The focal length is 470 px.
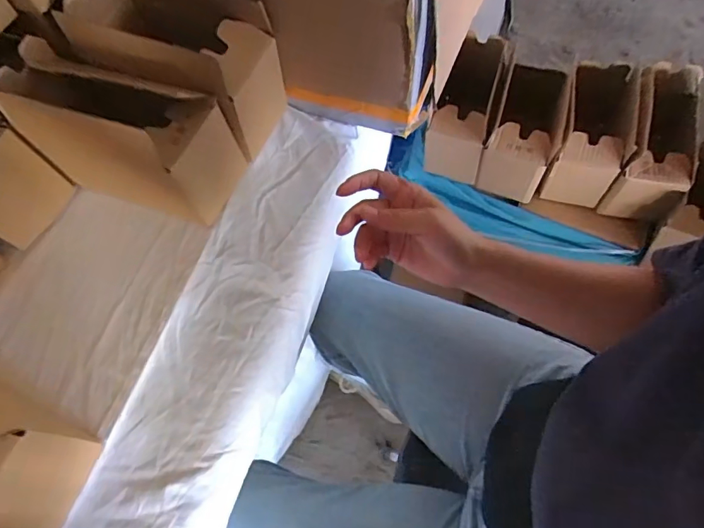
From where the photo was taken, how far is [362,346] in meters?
0.649

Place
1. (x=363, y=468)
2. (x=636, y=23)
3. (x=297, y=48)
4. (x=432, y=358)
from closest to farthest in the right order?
1. (x=297, y=48)
2. (x=432, y=358)
3. (x=363, y=468)
4. (x=636, y=23)

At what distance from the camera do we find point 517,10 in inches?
62.99

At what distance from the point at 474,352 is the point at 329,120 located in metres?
0.347

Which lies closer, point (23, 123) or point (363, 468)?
point (23, 123)

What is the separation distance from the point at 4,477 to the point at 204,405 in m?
0.165

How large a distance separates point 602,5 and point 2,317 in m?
1.870

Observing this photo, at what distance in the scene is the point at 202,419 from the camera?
461 mm

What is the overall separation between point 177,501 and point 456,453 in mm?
312

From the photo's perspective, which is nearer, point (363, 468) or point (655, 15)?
point (363, 468)

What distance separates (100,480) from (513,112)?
0.783 meters

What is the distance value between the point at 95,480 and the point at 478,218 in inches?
27.05

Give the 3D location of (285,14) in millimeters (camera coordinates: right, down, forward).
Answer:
(-70, -262, 494)

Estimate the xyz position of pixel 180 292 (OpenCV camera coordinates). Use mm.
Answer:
(-186, 31, 509)

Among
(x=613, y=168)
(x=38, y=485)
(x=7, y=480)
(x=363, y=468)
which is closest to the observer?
(x=7, y=480)

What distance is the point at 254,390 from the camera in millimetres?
486

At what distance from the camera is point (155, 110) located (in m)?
0.479

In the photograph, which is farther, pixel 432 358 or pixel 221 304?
pixel 432 358

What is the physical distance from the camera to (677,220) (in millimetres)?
711

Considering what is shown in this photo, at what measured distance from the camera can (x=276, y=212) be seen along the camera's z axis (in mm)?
555

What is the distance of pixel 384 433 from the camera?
106.3cm

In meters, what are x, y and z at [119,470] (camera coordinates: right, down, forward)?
(-0.218, 0.194, 0.441)

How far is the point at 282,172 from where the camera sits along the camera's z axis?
575 mm
